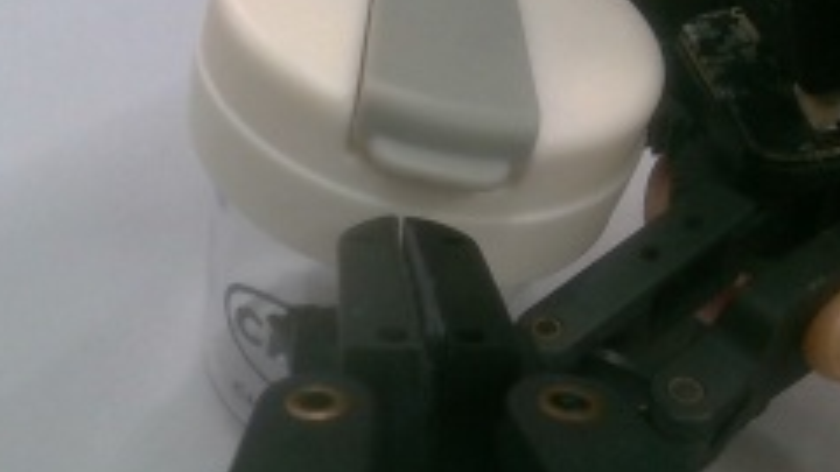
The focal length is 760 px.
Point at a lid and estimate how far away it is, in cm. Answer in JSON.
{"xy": [425, 85], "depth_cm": 10.6}
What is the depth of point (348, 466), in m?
0.063
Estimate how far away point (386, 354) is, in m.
0.079
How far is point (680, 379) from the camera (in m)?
0.108
